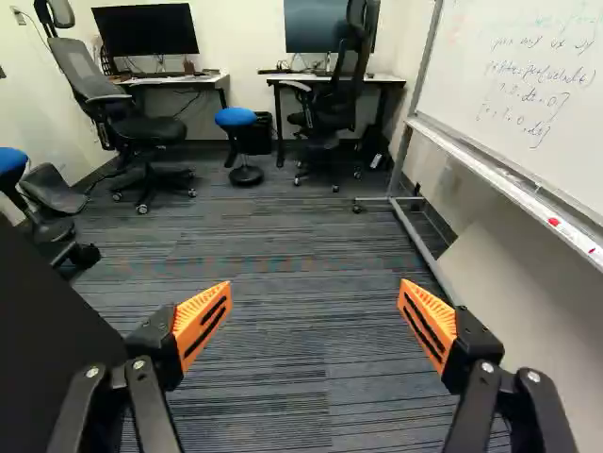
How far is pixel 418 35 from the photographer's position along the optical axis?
1775mm

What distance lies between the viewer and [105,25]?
179.7 centimetres

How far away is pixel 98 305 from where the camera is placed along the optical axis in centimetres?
109.7

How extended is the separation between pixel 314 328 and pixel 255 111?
2461 mm

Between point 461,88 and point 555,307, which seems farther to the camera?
point 461,88

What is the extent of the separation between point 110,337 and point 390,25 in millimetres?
3145

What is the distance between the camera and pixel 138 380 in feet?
0.32

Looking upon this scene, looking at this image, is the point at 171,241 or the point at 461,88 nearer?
the point at 461,88

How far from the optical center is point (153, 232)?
5.021ft

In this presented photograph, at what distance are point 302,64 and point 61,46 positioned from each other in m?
1.82

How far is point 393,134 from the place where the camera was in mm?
2283

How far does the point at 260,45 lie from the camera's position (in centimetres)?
215.6

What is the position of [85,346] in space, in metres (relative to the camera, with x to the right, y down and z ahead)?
(-0.665, 0.327, 0.642)

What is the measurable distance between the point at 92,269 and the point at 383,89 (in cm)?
286.0

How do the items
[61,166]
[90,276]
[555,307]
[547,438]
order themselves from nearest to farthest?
1. [547,438]
2. [555,307]
3. [90,276]
4. [61,166]

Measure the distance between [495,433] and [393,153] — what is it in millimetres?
2165

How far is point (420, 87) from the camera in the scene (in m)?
1.25

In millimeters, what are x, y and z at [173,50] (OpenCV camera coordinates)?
(-1219, -1662, 1973)

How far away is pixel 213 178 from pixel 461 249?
2.07 m

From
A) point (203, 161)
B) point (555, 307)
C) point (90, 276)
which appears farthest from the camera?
point (203, 161)

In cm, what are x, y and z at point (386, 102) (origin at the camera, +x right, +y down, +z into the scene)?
(83.7, -145.9, 243.2)

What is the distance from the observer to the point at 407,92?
1983 mm

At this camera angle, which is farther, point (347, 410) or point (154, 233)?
point (154, 233)
